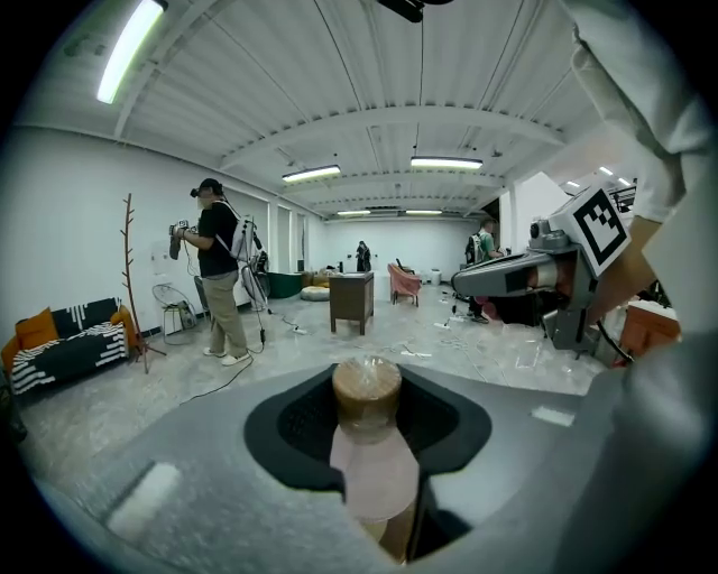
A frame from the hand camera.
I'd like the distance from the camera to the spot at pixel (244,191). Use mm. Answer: The camera is 3017 mm from the spot at pixel (244,191).
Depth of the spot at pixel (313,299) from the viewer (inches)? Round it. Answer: Estimated at 148 in.
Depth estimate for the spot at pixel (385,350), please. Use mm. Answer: About 1772 mm.
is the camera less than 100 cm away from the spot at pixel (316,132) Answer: no
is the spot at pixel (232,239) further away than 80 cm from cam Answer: yes
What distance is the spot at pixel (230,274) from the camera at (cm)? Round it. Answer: I'd estimate 122 cm.
